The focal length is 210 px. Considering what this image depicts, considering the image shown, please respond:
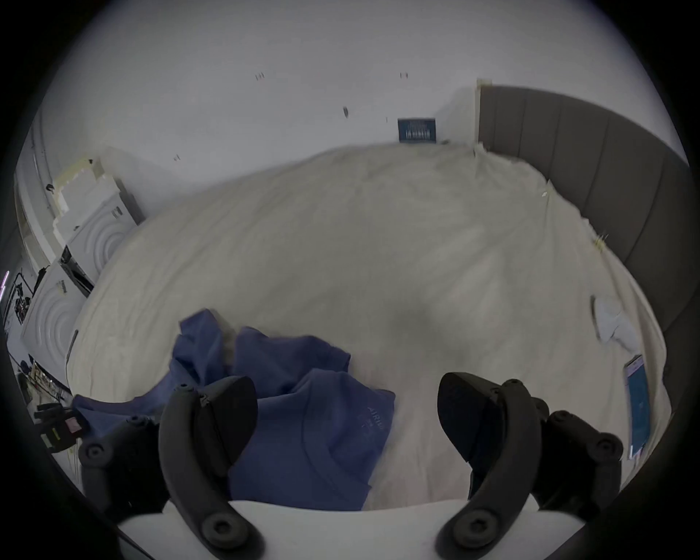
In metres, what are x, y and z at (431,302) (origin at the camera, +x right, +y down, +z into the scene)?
(0.095, 0.026, 0.230)

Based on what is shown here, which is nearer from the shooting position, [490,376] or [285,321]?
[490,376]

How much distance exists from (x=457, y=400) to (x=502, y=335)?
0.15 metres

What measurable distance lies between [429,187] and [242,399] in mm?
476

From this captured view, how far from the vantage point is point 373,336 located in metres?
0.22

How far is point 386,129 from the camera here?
0.77 metres

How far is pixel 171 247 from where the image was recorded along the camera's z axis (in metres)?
0.47

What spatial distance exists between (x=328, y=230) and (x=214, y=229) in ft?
1.12

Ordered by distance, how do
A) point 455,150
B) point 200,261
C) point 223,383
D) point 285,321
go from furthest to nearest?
point 455,150 > point 200,261 > point 285,321 > point 223,383

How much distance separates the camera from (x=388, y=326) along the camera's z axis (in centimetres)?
22.3

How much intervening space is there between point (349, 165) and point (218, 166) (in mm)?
803

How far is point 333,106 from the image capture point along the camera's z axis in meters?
0.69

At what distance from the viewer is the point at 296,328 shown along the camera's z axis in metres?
0.24

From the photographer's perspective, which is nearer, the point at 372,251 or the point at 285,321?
the point at 285,321

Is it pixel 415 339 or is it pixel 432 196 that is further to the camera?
pixel 432 196

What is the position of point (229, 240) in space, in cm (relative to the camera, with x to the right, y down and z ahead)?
(-26.7, -8.8, 40.4)

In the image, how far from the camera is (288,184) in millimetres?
566

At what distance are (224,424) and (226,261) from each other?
1.186ft

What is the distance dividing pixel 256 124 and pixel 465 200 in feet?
3.15

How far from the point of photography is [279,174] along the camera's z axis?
0.68 meters

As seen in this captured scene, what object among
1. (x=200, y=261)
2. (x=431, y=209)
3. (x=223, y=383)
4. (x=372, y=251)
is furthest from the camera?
(x=200, y=261)

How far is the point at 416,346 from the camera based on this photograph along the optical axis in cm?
20.1

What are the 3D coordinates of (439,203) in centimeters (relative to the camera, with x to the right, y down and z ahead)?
(17.2, -14.8, 35.7)
